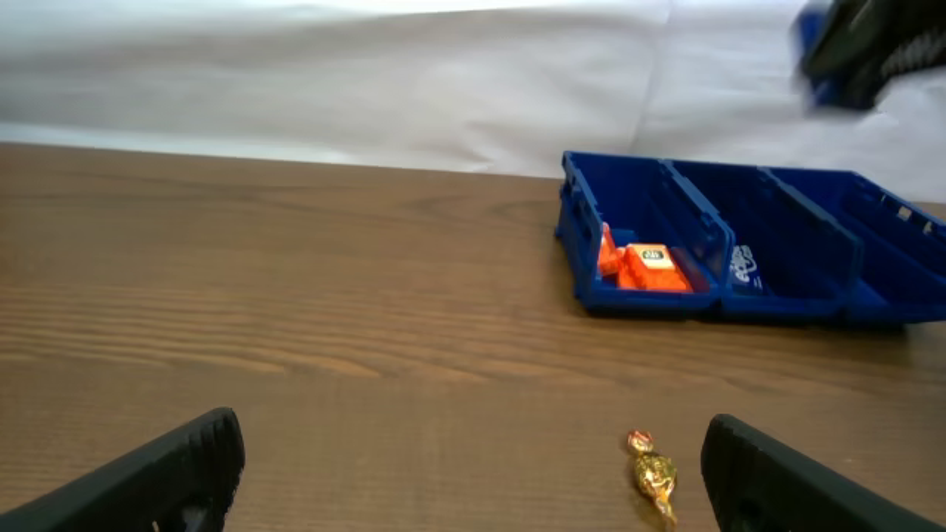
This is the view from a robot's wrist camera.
<question>What's the fingertip-to-target distance if the target is the blue tray at (849, 246)? Answer in a sentence.</question>
<answer>The straight-line distance between the gripper tips and the blue tray at (849, 246) is 39.2cm.</answer>
<question>To get my fingers lined up with the blue packet, which way and how far do I move sideways? Answer in a sentence.</question>
<answer>The left-right offset of the blue packet with respect to the end effector is 22.9cm right.</answer>
<question>How far forward is the blue packet, measured from the fingertips along where the gripper points? Answer in a sentence.</question>
<answer>The gripper's remaining advance to be level with the blue packet is 32.2cm.</answer>
